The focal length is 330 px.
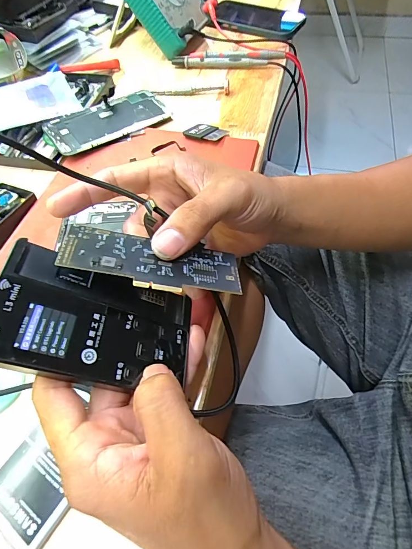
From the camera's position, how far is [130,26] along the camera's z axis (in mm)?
497

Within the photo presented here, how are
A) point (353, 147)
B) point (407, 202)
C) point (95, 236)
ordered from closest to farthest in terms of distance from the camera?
point (95, 236), point (407, 202), point (353, 147)

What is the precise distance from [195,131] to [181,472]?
32.3 centimetres

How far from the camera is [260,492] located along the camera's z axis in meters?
0.344

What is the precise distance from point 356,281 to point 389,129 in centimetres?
162.5

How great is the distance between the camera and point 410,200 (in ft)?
0.981

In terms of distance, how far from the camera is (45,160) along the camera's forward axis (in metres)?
0.175

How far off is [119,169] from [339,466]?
358mm

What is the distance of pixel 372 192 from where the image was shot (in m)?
0.281

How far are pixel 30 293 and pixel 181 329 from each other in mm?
85

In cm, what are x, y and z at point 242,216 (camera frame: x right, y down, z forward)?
(2.3, -3.7, 20.7)

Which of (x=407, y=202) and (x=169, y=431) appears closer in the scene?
(x=169, y=431)

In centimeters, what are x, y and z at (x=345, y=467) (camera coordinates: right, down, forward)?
(14.2, 19.7, 34.9)

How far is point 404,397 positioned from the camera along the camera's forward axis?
1.088ft

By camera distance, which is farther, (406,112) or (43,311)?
(406,112)

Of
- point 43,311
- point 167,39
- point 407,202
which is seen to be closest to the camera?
point 43,311

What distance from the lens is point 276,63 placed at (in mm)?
438

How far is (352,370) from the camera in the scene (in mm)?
406

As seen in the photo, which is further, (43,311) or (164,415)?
(43,311)

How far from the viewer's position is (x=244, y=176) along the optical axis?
209 millimetres

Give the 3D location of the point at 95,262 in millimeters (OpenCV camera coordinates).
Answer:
(-57, -6, 167)

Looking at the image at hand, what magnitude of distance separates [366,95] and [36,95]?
1.807 meters

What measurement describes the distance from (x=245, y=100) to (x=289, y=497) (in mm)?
438
